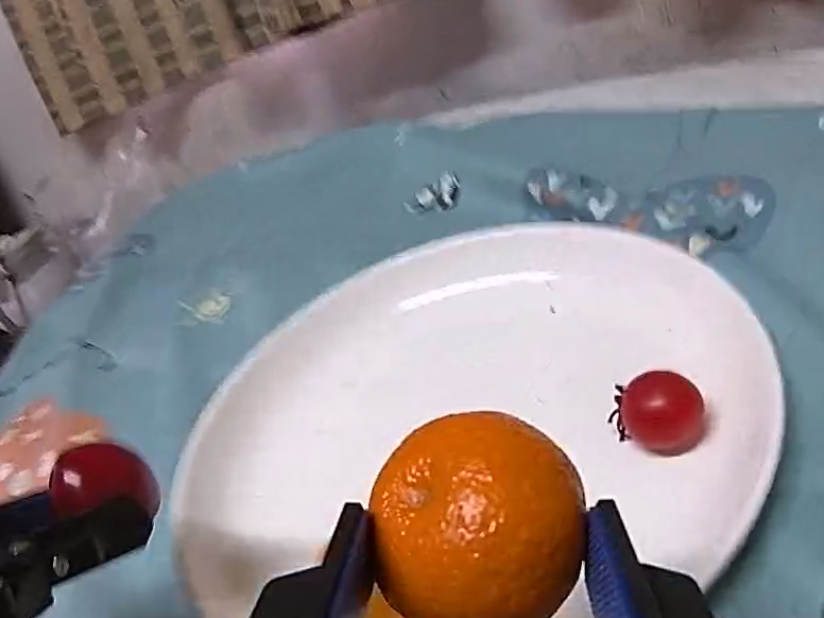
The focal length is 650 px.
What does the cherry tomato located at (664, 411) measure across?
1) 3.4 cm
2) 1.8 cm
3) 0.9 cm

1

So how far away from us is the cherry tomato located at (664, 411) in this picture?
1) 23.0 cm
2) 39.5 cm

1

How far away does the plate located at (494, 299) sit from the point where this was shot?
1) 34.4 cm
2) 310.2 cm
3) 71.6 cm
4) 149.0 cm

1

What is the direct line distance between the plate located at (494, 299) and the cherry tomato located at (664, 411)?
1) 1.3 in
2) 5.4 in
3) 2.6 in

2

